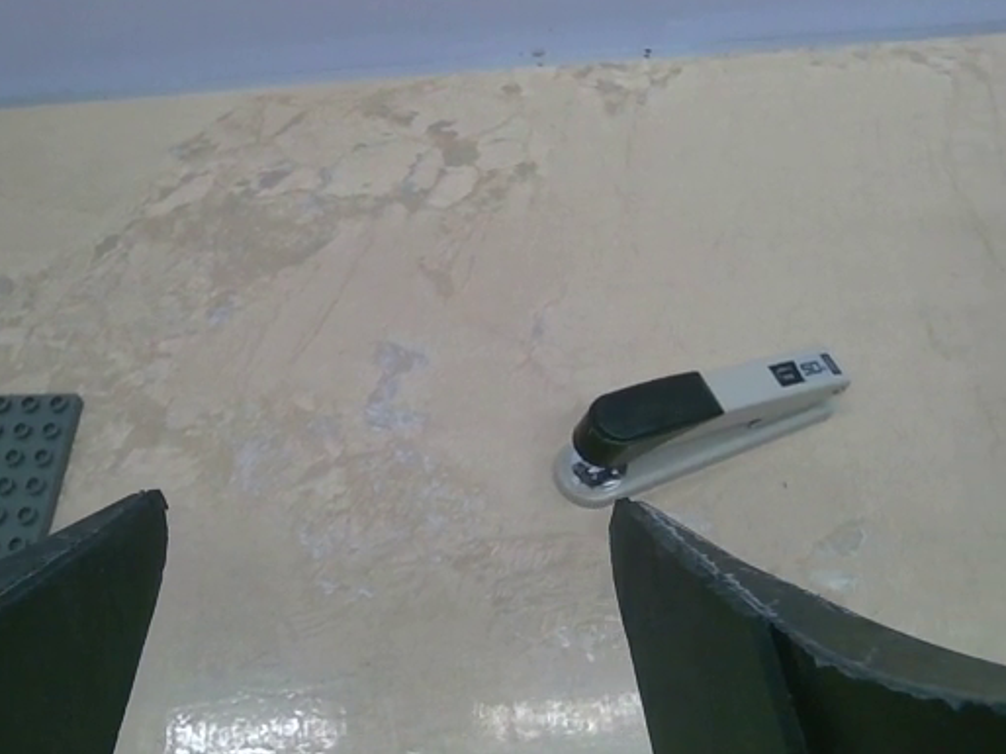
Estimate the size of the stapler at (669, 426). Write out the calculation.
Physical size ~ 15.0 cm
Endpoints: (555, 467), (841, 367)
Size in the image = sqrt((841 - 555)**2 + (467 - 367)**2) = 303 px
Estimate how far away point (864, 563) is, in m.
0.362
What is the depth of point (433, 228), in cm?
47.9
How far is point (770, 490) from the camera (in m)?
0.383
